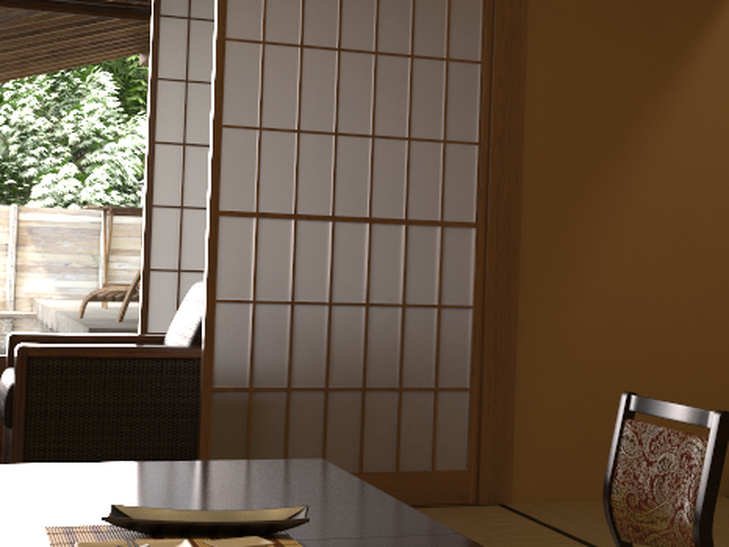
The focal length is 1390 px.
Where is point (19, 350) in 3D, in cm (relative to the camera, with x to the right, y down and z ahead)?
(-117, 26, 487)

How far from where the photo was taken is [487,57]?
4.97 meters

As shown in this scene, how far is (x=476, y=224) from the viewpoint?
4.97 m

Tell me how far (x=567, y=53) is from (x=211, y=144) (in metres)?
1.35

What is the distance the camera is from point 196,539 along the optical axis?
2409 millimetres

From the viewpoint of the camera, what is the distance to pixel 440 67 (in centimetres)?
882

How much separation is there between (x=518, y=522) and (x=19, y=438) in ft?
5.65

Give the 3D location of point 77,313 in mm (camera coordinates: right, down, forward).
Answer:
(-1837, 253, 9150)

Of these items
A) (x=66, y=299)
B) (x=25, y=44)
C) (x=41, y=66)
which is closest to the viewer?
(x=25, y=44)

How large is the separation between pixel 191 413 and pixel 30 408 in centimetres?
55

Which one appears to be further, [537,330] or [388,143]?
[388,143]

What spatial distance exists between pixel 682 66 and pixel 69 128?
39.5 ft

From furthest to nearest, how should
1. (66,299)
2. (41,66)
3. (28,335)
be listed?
(66,299) > (41,66) > (28,335)

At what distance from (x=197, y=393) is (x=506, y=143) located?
1.42 metres

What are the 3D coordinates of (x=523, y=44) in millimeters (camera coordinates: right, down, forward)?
(575, -832, 4980)

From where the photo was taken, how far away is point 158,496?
286 centimetres

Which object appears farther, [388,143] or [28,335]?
[388,143]

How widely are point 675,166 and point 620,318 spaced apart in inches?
24.3

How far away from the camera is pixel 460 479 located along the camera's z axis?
4961 mm

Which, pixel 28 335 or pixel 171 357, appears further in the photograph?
pixel 28 335

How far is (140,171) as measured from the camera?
18.1m

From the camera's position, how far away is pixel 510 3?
4.97 meters

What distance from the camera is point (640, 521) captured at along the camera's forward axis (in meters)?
3.27
